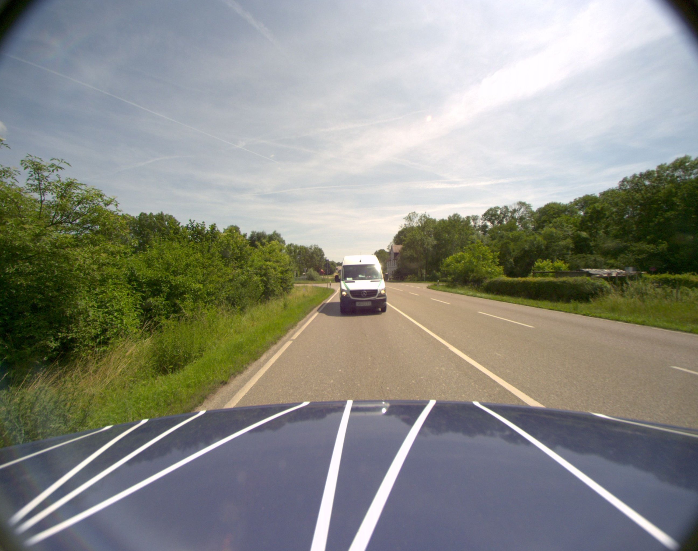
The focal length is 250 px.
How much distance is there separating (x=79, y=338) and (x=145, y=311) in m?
3.51

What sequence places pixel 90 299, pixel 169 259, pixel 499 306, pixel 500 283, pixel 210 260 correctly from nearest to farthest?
pixel 90 299 → pixel 169 259 → pixel 210 260 → pixel 499 306 → pixel 500 283

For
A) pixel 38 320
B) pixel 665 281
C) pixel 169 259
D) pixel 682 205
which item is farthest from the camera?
pixel 682 205

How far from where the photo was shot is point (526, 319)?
353 inches

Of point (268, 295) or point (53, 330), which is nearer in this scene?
point (53, 330)

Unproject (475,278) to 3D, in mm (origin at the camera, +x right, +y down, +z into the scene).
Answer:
(12560, 2, 24687)

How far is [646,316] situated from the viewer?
9053 millimetres

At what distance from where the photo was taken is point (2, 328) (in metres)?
3.79

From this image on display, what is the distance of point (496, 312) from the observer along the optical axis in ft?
35.6

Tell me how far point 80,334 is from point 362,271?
32.5 feet

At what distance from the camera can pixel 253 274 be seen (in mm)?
13108

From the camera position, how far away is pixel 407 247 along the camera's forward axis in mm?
66093

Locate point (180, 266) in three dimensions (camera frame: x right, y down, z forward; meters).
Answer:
(-6.07, -0.42, 8.75)

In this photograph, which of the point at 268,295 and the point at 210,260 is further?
the point at 268,295

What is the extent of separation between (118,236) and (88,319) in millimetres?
1702

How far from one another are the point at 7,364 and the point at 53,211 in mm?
2497

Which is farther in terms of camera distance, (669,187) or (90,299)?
(669,187)

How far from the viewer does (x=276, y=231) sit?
2725 inches

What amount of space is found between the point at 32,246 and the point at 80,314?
4.53 ft

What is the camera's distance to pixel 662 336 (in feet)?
21.4

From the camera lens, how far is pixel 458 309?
11398mm

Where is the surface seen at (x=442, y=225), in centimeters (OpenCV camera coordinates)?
(2076, -1201, 5545)

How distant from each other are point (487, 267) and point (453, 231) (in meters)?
31.6
